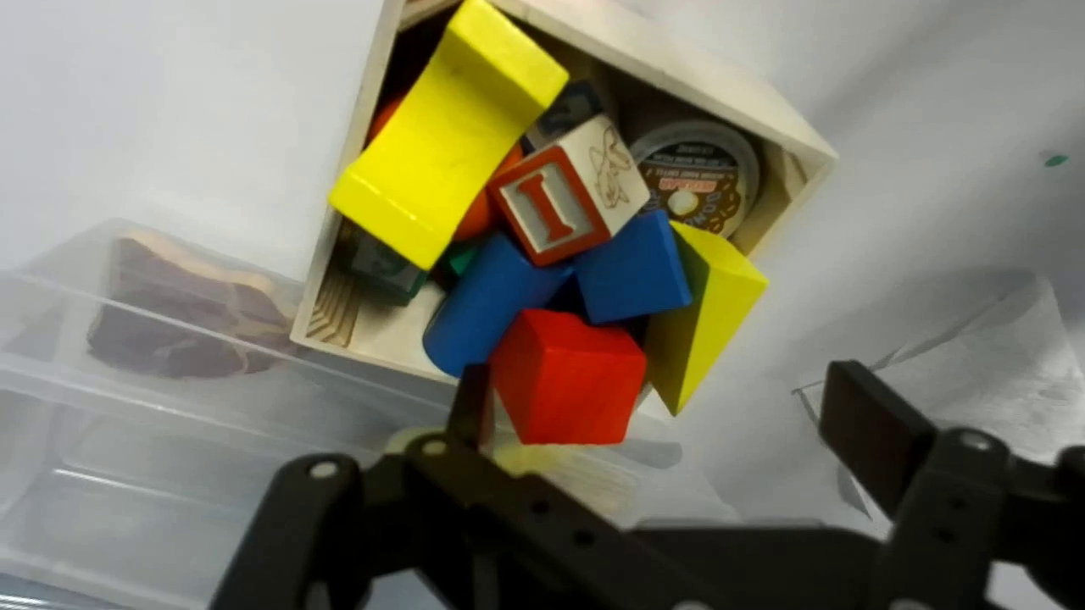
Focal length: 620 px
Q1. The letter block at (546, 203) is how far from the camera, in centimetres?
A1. 17.5

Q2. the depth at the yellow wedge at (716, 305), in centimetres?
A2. 18.3

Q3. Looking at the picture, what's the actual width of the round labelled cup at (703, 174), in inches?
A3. 1.3

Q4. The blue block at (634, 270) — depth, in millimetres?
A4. 187

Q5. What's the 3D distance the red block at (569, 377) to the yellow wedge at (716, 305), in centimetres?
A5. 4.9

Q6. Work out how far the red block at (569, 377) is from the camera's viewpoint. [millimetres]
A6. 190

